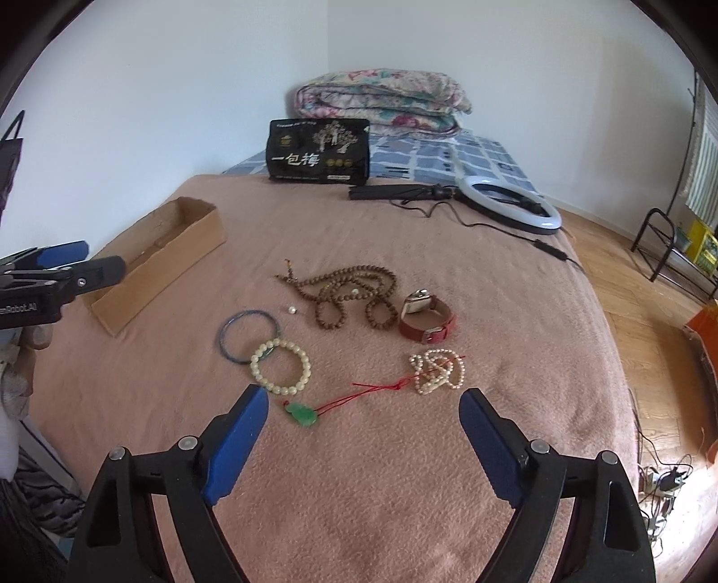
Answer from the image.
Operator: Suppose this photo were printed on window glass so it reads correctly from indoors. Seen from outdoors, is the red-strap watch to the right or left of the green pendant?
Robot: Left.
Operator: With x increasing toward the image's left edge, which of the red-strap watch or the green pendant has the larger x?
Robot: The green pendant.
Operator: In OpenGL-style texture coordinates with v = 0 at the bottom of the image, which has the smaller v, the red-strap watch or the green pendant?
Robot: The green pendant.
